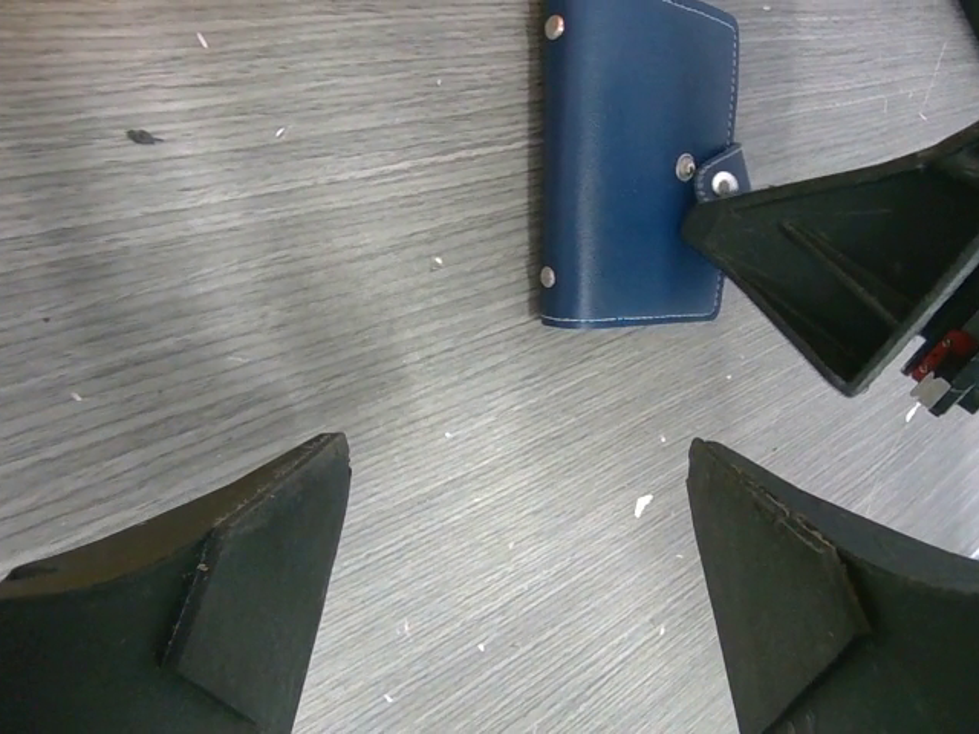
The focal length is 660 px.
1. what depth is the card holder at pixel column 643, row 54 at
roughly 20.3 cm
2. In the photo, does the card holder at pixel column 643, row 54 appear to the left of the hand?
no
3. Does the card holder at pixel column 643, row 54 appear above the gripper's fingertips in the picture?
yes
